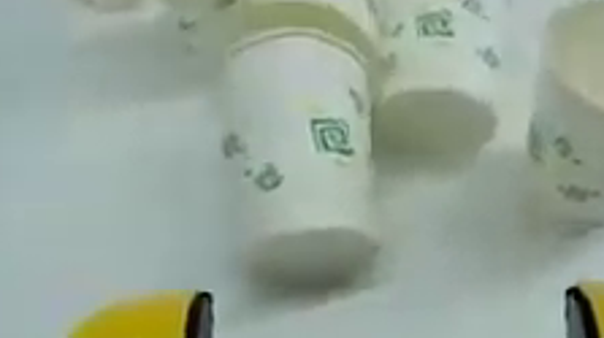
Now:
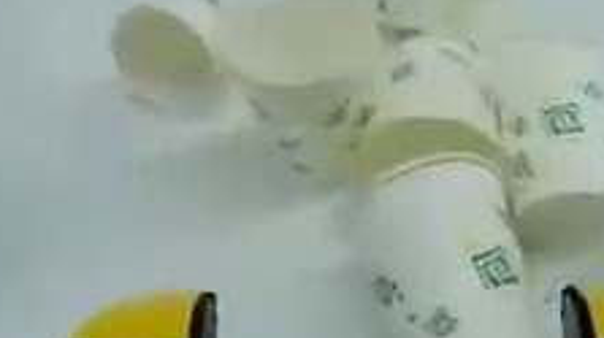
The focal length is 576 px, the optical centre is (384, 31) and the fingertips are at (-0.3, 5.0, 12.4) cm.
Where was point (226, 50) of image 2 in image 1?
out of view
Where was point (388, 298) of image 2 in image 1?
[231, 153]
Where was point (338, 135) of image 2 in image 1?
[228, 19]
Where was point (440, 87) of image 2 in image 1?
out of view
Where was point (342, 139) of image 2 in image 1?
[232, 23]
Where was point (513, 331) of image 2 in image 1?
[340, 198]
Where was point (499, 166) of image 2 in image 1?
[364, 55]
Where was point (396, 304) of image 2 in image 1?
[237, 159]
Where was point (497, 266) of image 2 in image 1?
[333, 134]
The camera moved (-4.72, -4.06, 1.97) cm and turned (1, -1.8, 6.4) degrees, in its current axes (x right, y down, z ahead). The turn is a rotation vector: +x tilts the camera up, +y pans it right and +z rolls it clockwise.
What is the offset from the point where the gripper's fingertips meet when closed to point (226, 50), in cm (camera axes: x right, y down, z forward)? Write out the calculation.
Match in image 1: out of view, so can't triangulate
Depth ≈ 26.0 cm
Right of the camera ≈ -7.4 cm
Down from the camera ≈ 0.8 cm
From the fingertips = (right, down, depth) − fingertips = (-7.4, 0.8, 26.0) − (-0.3, 5.0, 12.4) = (-7.1, -4.2, 13.6) cm
If I closed now, would that point be between the fingertips? no
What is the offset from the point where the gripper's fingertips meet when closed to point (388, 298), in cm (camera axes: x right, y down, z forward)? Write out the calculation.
Match in image 1: (231, 153)
Lens distortion: large, but it has little effect on this depth
Without the rotation = (231, 153) rotated by (-1, 1.8, -6.4) degrees = (265, 178)
Parallax in x = 265 − 388 = -123 px
Pixels from centre = 265 − 384 = -119 px
Depth = (focal length × move right − pixels from centre × move ahead) ÷ parallax = (576 × (-4.72) − (-119) × 1.97) ÷ (-123) = (-2718.72 − (-234.43)) ÷ (-123) = -2484.29 ÷ (-123) = 20.2 cm
Right of the camera ≈ 0.2 cm
Down from the camera ≈ 10.2 cm
From the fingertips = (right, down, depth) − fingertips = (0.2, 10.2, 20.2) − (-0.3, 5.0, 12.4) = (0.5, 5.2, 7.8) cm
If I closed now, would that point be between the fingertips? no
